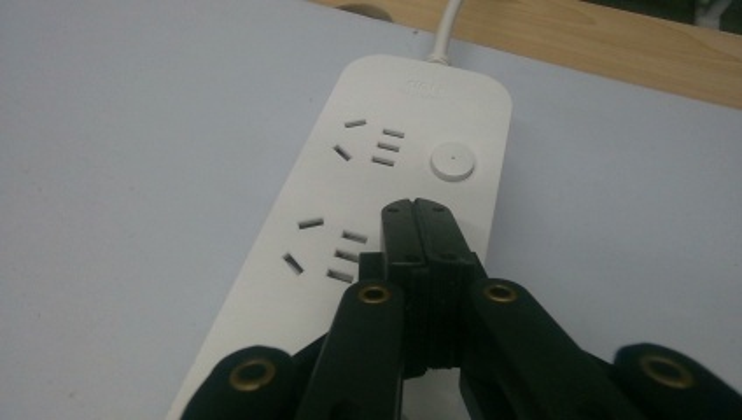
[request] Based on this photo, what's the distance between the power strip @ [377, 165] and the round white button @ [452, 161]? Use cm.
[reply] 2.4 cm
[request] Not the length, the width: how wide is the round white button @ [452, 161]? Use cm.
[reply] 1.4 cm or so.
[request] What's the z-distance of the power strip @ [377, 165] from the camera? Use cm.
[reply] Roughly 12.4 cm.
